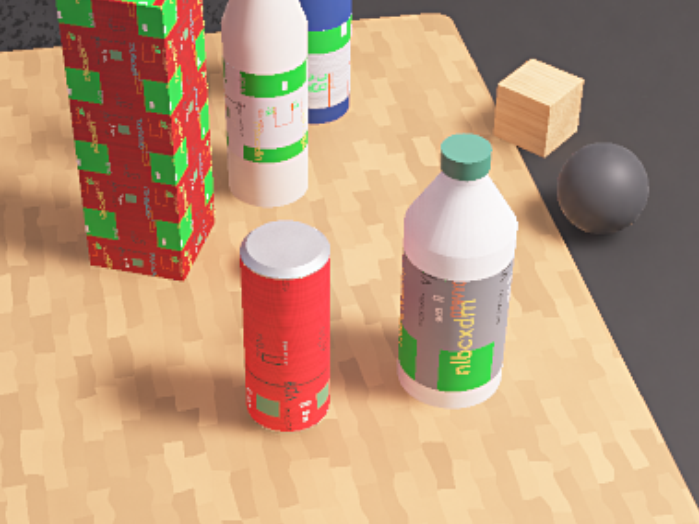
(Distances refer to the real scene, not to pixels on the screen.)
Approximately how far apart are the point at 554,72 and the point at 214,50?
29.7 cm

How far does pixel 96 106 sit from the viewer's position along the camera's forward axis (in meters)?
0.996

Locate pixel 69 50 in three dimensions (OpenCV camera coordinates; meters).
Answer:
(-0.176, -0.132, 0.974)

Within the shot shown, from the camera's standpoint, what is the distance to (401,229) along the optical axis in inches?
44.25

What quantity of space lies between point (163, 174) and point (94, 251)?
95 millimetres

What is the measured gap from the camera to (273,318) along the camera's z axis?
0.896 m

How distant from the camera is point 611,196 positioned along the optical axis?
1078mm

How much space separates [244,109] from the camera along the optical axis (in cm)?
109.2

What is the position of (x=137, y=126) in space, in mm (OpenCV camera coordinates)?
(-137, -87, 998)

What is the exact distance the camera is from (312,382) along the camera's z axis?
936 millimetres

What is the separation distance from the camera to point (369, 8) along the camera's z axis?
1.370 meters

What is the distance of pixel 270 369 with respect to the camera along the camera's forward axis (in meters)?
0.924

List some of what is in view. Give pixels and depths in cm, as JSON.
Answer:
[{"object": "box", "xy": [139, 106], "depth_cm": 98.8}, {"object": "bottle", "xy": [264, 63], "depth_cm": 106.4}, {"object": "can", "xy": [286, 325], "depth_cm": 89.9}]

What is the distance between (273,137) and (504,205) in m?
0.245

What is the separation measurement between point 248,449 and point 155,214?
187mm
